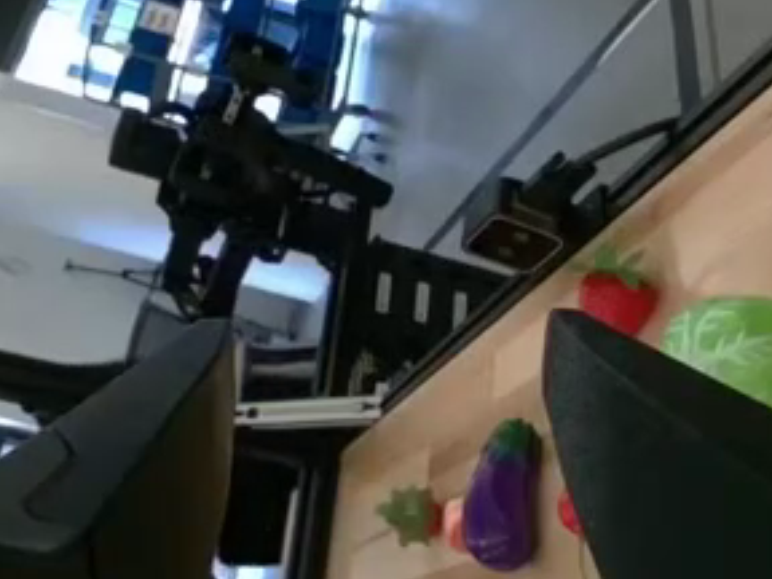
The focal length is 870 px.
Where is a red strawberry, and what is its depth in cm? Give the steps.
Pixel: (620, 298)
Edge pixels: (589, 273), (656, 307)
Apparent size = √((656 - 589)² + (307 - 273)²) = 75 px
Actual size ≈ 3.2 cm
Depth = focal length · actual size / apparent size = 870 · 3.2 / 75 = 37.1 cm
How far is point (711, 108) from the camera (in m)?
0.388
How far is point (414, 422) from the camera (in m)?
0.658
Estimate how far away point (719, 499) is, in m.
0.068
